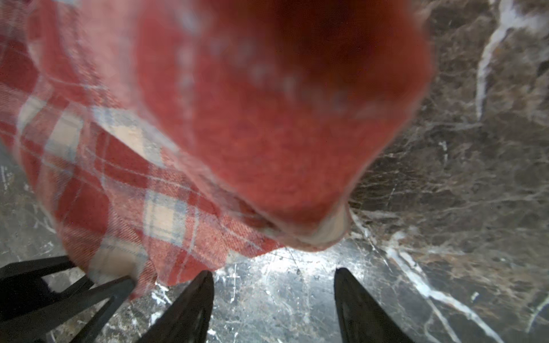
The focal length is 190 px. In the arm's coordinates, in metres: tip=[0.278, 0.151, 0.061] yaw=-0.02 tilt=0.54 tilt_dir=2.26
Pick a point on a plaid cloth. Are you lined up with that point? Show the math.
Plaid cloth: pixel (153, 173)
Going straight down, the gripper lands at: (298, 237)
Error right in the image ≈ -0.125 m
Error up in the image ≈ 0.044 m
Image right, in the arm's axes = (cos(yaw), sin(yaw)) = (cos(-0.02), sin(-0.02)) = (1.000, -0.020)
Image up, in the arm's axes = (-sin(yaw), cos(yaw)) = (0.020, 1.000)
Move = error right × image right + error up × image up = -0.125 × (1.000, -0.020) + 0.044 × (0.020, 1.000) = (-0.124, 0.046) m
Target = tip + move = (0.278, 0.151) + (-0.124, 0.046) = (0.154, 0.197) m
Distance to move = √((-0.124)² + 0.046²) = 0.132 m
Lined up (within 0.02 m)? 0.132 ≥ 0.02, so no
